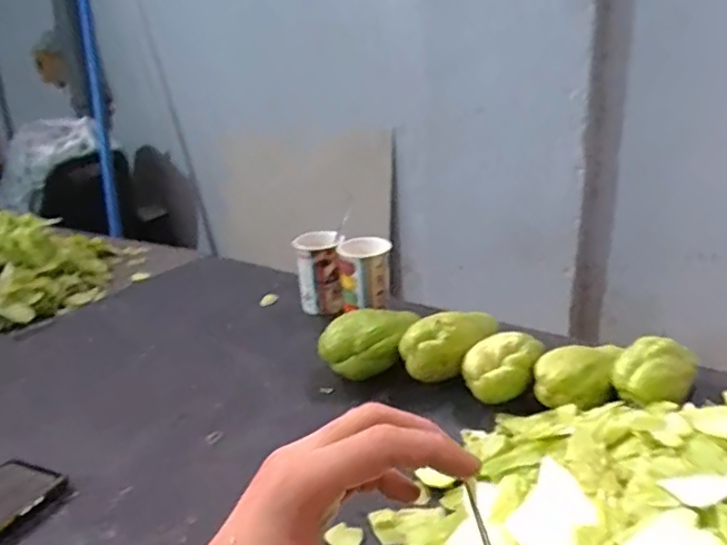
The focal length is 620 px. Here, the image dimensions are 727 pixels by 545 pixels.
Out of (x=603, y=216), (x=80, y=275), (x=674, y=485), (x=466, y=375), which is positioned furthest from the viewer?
(x=603, y=216)

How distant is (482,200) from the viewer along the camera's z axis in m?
1.48

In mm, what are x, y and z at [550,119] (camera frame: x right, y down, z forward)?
(398, -325, 1309)

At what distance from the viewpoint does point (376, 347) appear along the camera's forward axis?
0.72 m

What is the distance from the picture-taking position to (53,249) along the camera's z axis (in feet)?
3.68

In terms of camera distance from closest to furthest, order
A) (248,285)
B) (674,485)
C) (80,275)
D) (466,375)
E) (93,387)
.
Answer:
1. (674,485)
2. (466,375)
3. (93,387)
4. (248,285)
5. (80,275)

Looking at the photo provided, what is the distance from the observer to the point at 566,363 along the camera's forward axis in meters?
0.65

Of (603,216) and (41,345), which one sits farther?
(603,216)

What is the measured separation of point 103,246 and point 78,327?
38.8 centimetres

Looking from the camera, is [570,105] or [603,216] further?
[603,216]

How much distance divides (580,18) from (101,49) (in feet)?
5.70

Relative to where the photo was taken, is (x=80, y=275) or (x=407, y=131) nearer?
(x=80, y=275)

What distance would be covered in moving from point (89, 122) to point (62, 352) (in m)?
1.24

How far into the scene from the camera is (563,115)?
1.29 m

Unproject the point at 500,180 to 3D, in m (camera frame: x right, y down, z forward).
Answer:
(0.319, -0.213, 1.433)

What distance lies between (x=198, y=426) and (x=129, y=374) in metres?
0.17

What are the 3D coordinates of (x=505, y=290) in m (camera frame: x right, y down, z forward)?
(0.342, 0.044, 1.486)

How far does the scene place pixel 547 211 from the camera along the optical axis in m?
1.38

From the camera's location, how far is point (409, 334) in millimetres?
716

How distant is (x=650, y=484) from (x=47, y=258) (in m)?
1.02

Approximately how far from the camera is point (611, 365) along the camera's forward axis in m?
0.64

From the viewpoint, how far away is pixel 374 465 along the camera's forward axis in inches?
9.79

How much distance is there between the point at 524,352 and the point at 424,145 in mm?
930
